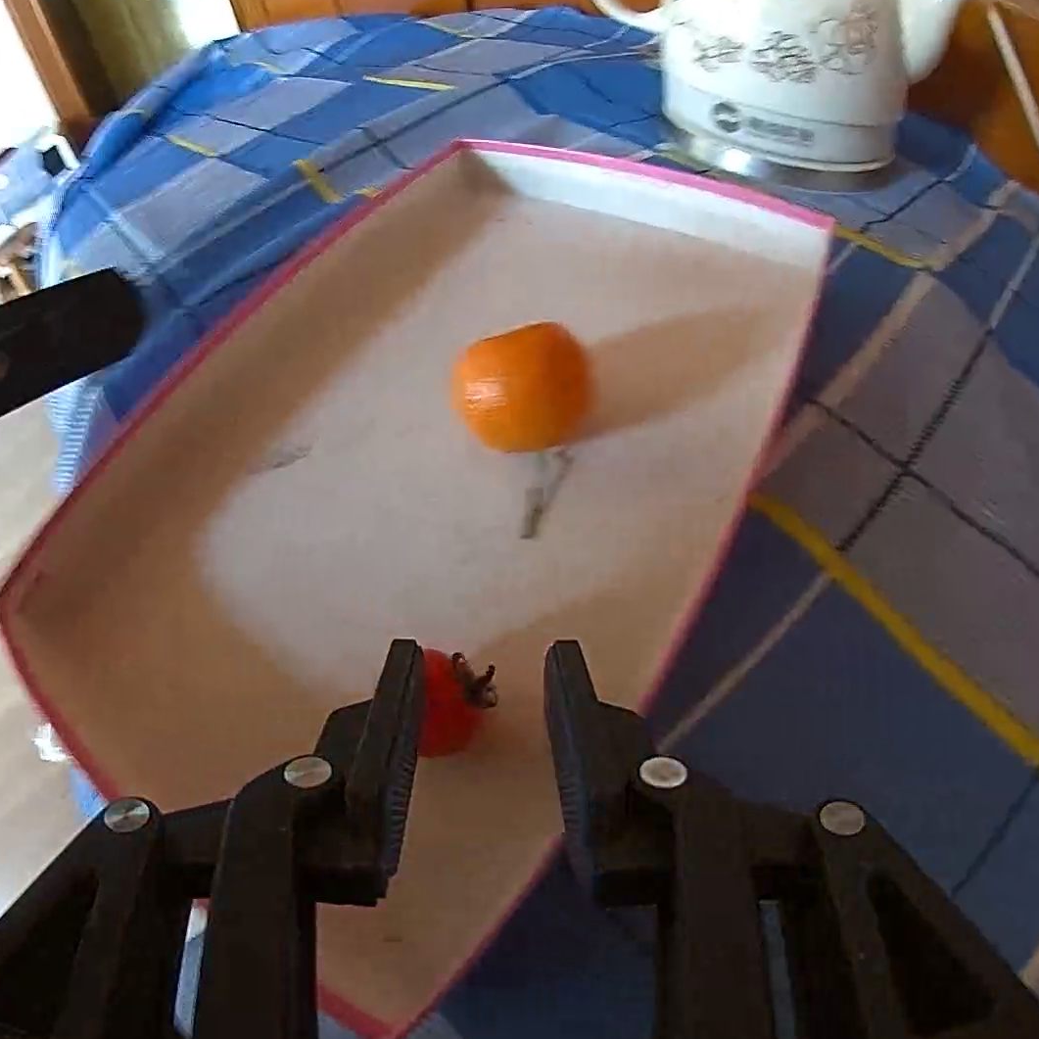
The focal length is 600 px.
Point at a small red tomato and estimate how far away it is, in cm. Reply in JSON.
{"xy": [460, 695], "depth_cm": 13.5}
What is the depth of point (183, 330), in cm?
22.7
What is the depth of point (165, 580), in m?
0.18
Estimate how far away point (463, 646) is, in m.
0.15
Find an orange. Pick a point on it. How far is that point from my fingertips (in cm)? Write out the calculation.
Where the fingertips would meet: pixel (489, 663), depth ≈ 12.9 cm
Orange: pixel (521, 386), depth ≈ 15.7 cm
Forward = object depth − fingertip depth = 15.7 − 12.9 = 2.8 cm
Right of the fingertips ≈ 0.9 cm
Down from the fingertips ≈ -6.6 cm
Straight-line distance = √(forward² + right² + down²) = √(2.8² + 0.9² + (-6.6)²) = 7.2 cm
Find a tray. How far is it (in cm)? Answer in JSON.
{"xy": [298, 505], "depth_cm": 18.7}
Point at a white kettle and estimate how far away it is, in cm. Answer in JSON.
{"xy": [792, 45], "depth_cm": 19.8}
